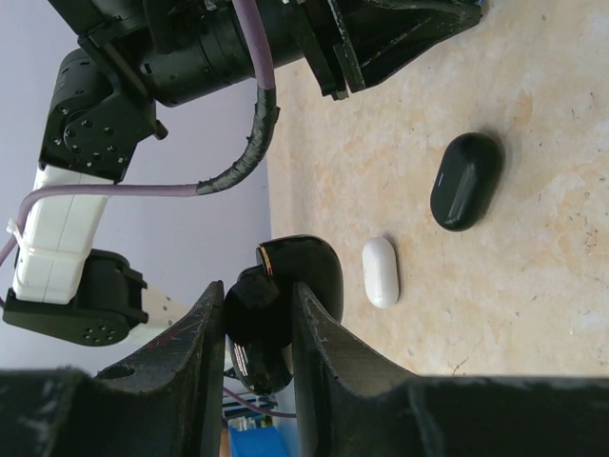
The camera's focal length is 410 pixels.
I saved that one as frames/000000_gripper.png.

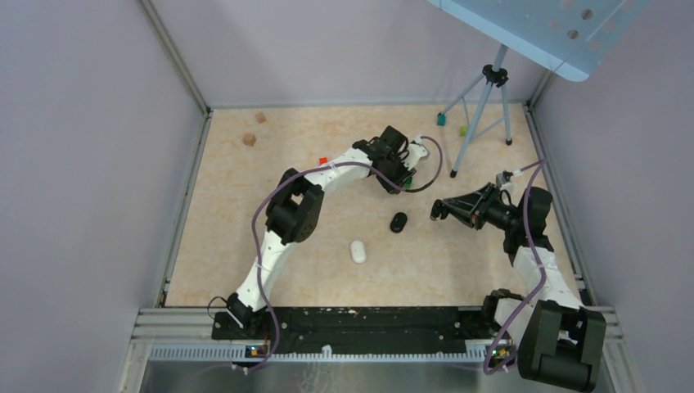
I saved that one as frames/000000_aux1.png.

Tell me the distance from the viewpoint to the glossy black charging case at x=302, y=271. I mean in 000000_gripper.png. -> about 14.9 cm
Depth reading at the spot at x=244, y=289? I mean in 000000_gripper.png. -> about 13.7 cm
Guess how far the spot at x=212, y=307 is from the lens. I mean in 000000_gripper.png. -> about 11.2 cm
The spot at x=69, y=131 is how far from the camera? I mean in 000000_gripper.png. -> about 25.1 cm
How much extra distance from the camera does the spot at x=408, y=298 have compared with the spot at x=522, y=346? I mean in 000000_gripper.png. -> about 12.3 cm
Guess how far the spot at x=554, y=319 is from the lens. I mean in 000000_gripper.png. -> about 23.5 cm
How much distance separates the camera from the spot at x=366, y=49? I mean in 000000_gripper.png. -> about 25.2 cm
